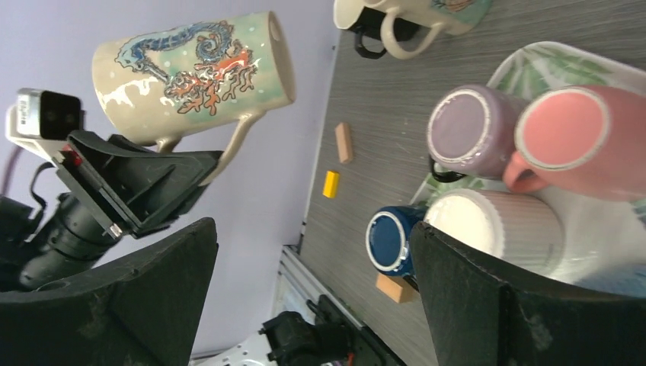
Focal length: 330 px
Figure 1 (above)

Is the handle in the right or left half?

right

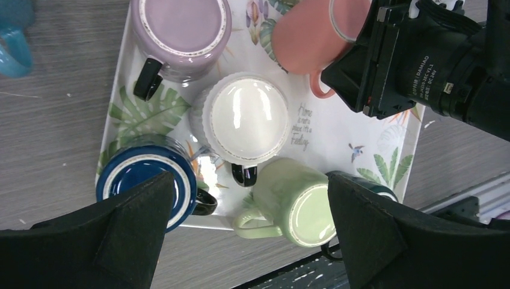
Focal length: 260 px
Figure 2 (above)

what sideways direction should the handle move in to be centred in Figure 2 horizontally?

right

